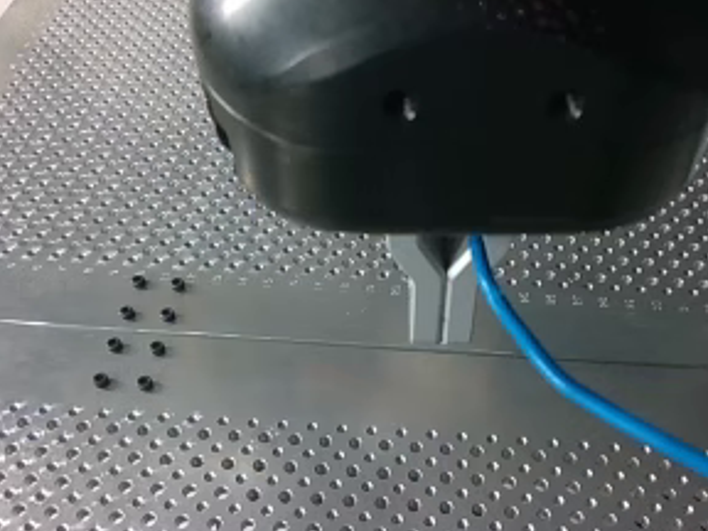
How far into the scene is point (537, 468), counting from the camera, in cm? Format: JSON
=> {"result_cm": 47.2}
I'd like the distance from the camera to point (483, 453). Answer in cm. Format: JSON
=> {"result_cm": 48.1}
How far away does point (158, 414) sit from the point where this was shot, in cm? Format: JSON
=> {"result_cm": 50.5}
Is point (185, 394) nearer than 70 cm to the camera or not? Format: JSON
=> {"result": true}
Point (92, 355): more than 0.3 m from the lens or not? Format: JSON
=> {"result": true}
